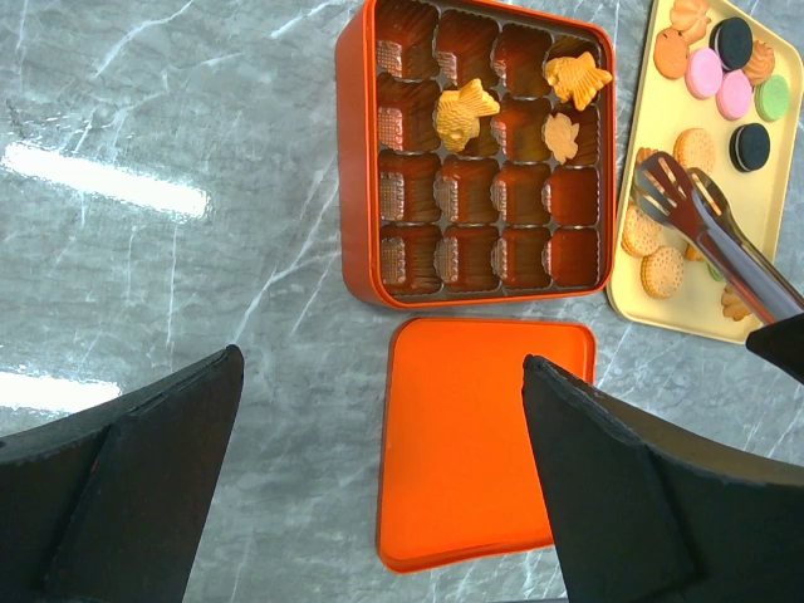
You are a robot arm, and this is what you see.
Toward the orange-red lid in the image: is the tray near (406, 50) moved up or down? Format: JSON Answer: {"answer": "down"}
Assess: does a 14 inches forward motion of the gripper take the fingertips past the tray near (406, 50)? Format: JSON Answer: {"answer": true}
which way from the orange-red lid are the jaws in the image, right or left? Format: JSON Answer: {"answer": "left"}
